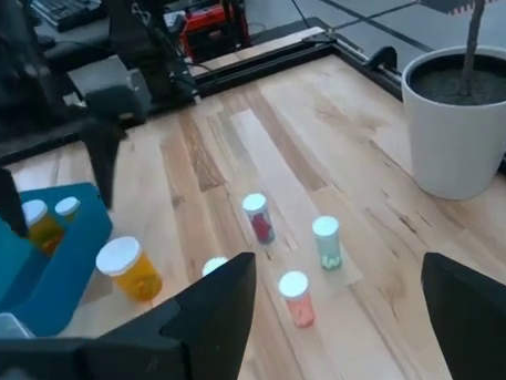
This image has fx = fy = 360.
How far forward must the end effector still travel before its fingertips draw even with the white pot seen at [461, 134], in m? ~0.265 m
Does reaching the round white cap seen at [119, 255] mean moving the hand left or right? left
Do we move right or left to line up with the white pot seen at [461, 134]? right
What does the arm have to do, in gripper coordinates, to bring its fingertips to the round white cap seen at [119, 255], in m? left 0.196 m / down 0.122 m / forward 0.228 m
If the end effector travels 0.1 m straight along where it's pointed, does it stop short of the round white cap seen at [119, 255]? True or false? true
